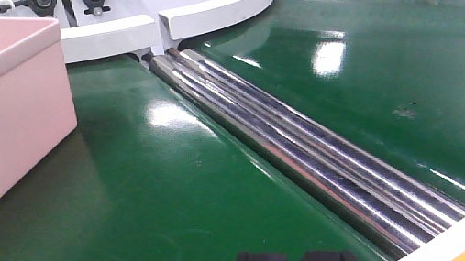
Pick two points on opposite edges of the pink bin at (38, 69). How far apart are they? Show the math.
Real size ~ 12.6 cm
Endpoints: (38, 17), (38, 162)
Size in the image = 162 - 17 = 145 px
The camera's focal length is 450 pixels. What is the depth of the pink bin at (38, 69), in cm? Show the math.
Depth = focal length * real size / size in the image = 450 * 12.6 / 145 = 39.1 cm
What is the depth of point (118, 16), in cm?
107.9
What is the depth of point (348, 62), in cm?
57.9
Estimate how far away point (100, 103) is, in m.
0.492
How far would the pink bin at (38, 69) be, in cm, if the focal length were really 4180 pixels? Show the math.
Depth = focal length * real size / size in the image = 4180 * 12.6 / 145 = 363.2 cm
